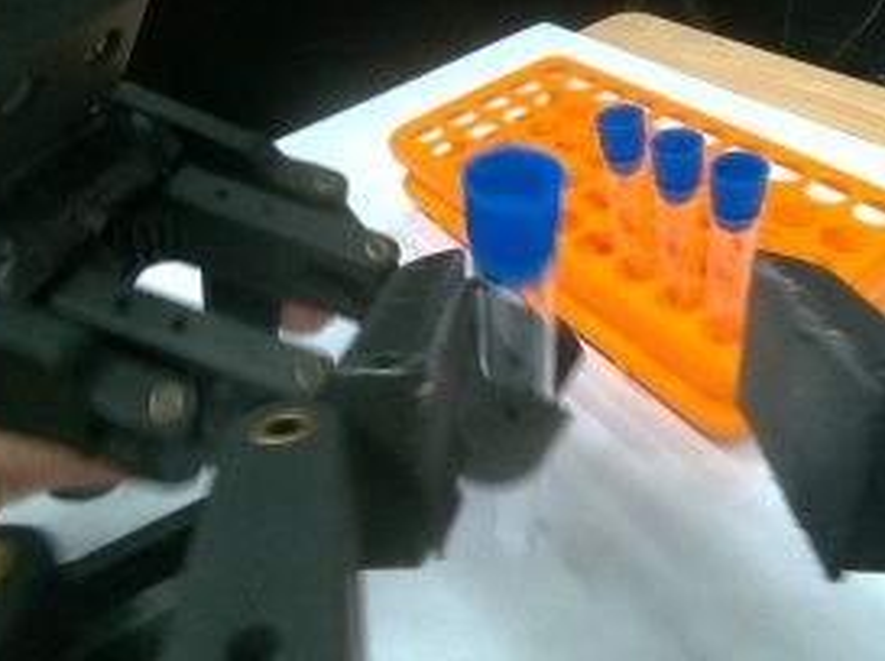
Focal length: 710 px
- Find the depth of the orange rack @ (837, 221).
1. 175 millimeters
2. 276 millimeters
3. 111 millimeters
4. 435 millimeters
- 2.
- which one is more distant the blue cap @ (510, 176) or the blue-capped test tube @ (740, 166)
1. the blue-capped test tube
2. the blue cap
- 1.
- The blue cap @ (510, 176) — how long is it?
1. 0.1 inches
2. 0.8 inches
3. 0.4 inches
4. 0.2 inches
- 2.
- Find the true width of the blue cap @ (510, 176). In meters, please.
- 0.014 meters
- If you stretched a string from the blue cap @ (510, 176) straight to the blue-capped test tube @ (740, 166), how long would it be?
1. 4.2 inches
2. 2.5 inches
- 1.
